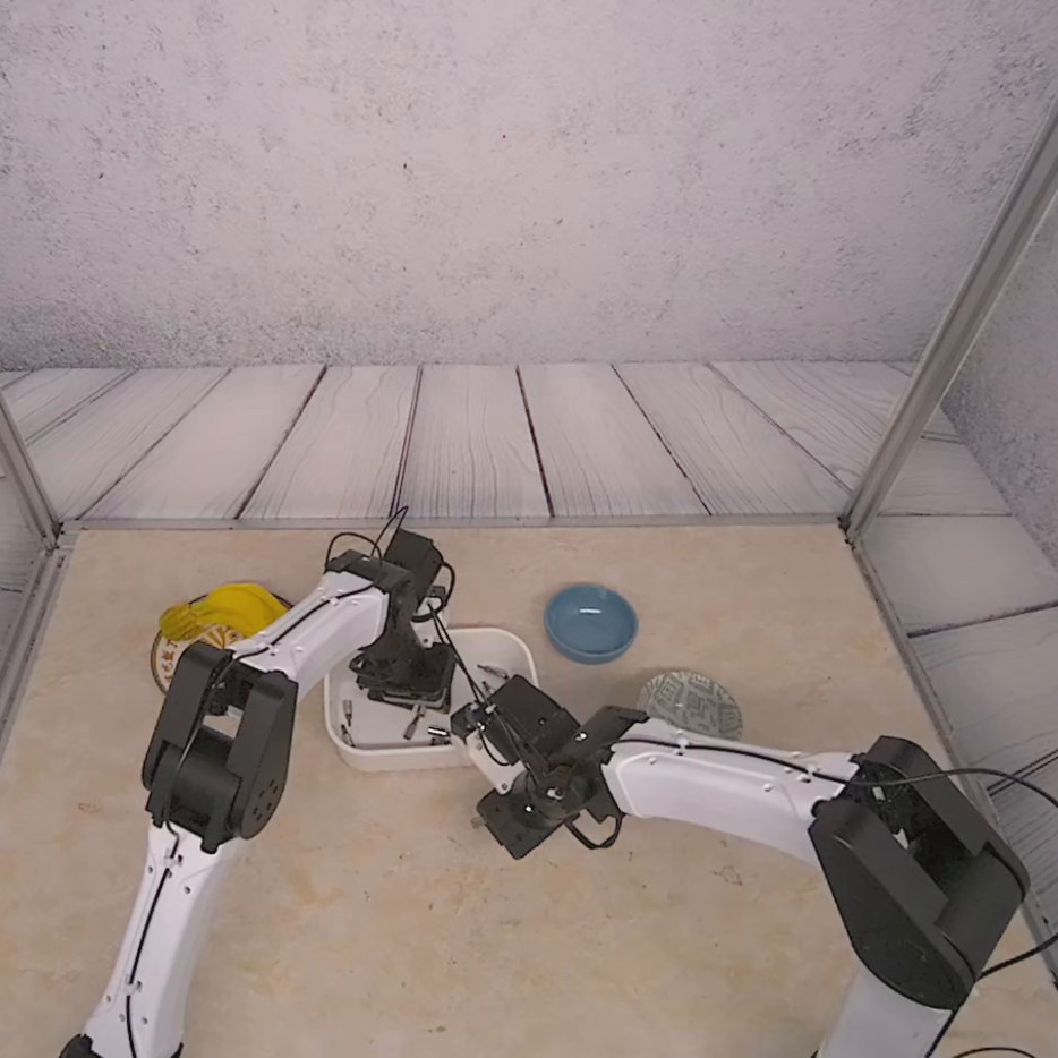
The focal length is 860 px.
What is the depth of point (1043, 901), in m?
0.919
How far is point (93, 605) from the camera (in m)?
1.145
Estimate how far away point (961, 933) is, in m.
0.469
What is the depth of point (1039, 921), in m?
0.911
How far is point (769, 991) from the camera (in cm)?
82.9
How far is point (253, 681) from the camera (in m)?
0.636
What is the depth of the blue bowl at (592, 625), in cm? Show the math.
Physical span ≈ 11.5 cm
Edges: (546, 625), (638, 625)
Span in the image = 638 − 546 = 92 px
Distance from the camera = focal length × physical span / span in the image = 860 × 11.5 / 92 = 107.5 cm
